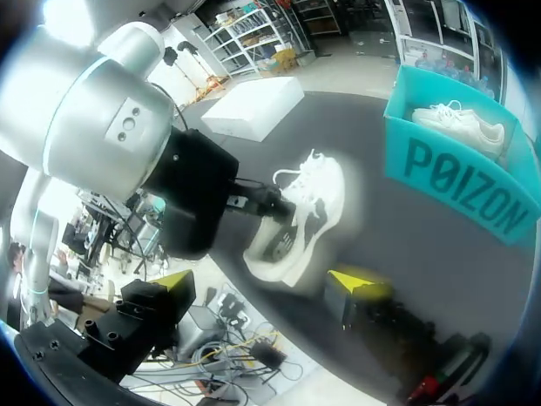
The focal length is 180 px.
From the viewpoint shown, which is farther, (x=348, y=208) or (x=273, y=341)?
(x=273, y=341)

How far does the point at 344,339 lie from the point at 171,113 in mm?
384

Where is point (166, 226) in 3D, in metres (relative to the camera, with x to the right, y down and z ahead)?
(-0.104, 0.024, 0.164)

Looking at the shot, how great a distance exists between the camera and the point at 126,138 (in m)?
0.078

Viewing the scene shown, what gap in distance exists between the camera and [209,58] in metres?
3.544

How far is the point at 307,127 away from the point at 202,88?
4767mm

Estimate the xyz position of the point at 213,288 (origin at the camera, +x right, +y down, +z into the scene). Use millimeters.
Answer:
(-442, 666, 1268)

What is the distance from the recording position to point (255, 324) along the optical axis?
893mm

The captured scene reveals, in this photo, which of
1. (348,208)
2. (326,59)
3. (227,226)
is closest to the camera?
(348,208)

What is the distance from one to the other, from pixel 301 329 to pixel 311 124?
55.6 centimetres

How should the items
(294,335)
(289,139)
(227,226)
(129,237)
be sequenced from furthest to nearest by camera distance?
(129,237) → (289,139) → (227,226) → (294,335)

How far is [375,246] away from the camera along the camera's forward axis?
0.975 ft

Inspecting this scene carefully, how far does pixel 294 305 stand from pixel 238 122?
0.565 meters

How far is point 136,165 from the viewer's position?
89mm

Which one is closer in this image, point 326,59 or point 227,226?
point 227,226

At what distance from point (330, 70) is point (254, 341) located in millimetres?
3360

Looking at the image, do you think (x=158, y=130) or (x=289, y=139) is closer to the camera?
(x=158, y=130)

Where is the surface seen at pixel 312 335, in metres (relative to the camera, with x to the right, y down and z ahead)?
(0.079, 0.240, 0.264)

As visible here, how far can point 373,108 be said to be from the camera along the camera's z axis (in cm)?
46.2

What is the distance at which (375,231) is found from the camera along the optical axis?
31.0 centimetres

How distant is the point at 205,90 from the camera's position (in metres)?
3.985

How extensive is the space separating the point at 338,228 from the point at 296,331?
218 mm

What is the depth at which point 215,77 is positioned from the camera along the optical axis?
3949 mm
